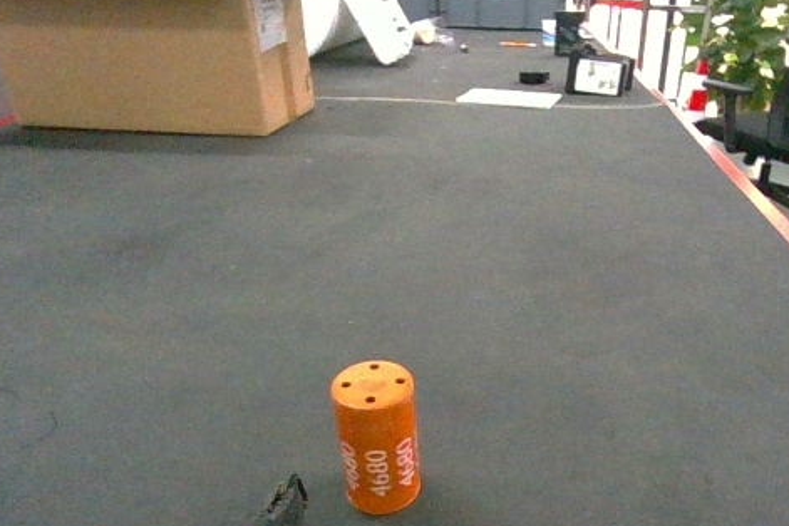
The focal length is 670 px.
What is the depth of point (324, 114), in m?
1.309
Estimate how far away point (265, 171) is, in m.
0.981
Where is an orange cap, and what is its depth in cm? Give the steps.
Pixel: (372, 394)
Edges: (370, 362), (382, 513)
Size in the image = sqrt((382 - 370)**2 + (513 - 362)**2) = 151 px
Actual size ~ 8.8 cm
Depth = focal length * actual size / size in the image = 670 * 8.8 / 151 = 39.0 cm
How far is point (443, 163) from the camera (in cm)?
104.0
